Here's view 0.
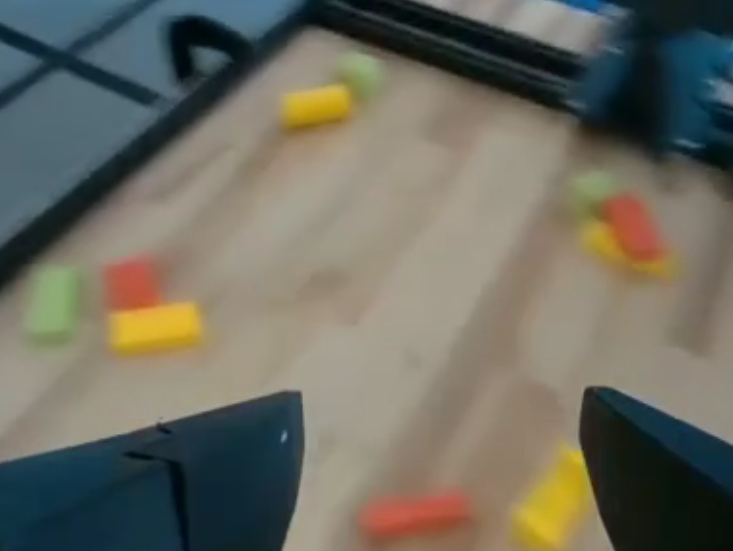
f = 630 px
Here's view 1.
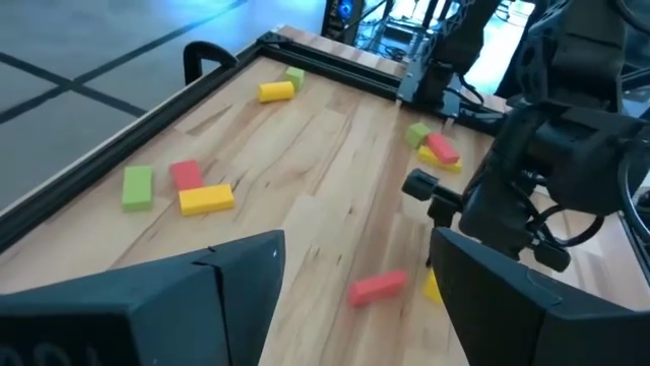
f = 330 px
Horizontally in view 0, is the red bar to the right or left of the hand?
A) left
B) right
B)

